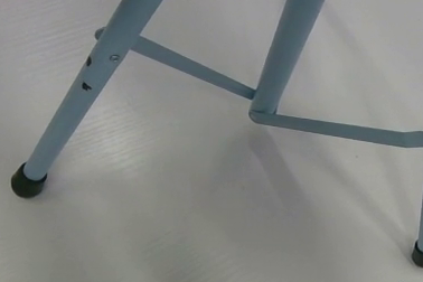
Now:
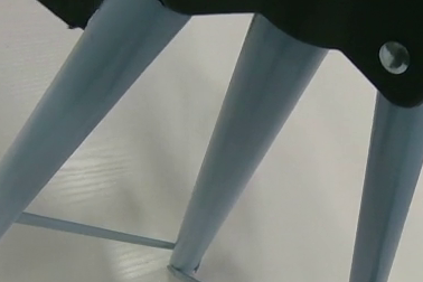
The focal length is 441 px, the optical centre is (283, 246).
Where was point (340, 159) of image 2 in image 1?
[385, 34]
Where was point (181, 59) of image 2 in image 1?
out of view
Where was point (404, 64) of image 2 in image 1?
out of view
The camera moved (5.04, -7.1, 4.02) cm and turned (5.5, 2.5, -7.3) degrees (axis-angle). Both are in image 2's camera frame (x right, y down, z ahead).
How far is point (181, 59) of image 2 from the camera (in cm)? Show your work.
In image 1: out of view, so can't triangulate
Depth ~ 37.8 cm
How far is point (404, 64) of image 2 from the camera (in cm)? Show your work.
In image 1: out of view, so can't triangulate
Depth ~ 7.8 cm
